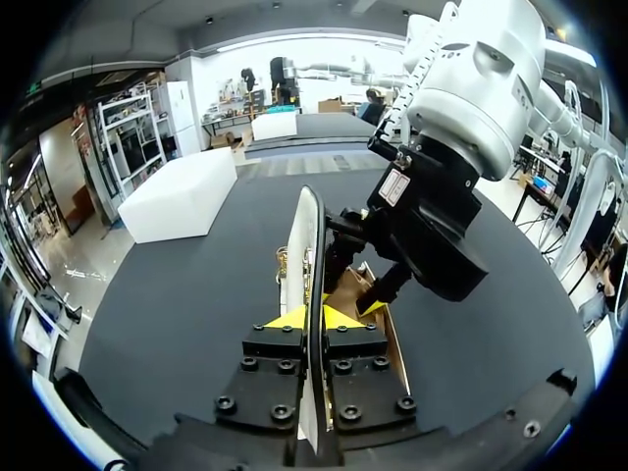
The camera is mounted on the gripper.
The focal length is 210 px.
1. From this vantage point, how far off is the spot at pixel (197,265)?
0.437 m.
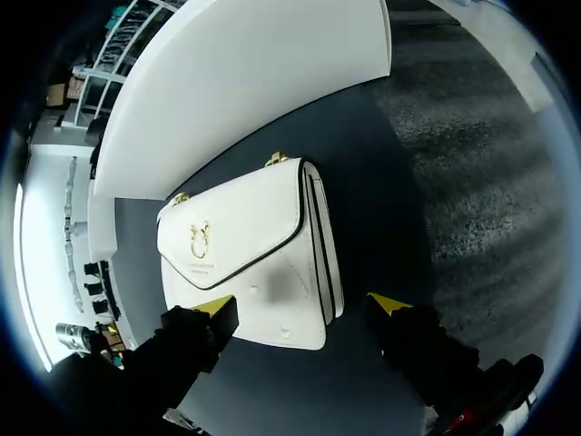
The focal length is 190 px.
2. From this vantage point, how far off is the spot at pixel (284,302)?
0.116 m.
